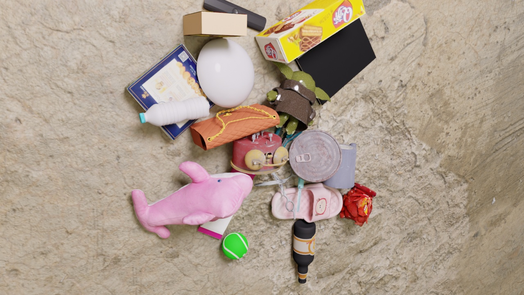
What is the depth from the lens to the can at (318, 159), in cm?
94.1
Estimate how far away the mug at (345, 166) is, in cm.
102.2
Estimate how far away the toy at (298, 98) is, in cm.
88.3
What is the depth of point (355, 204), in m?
1.014
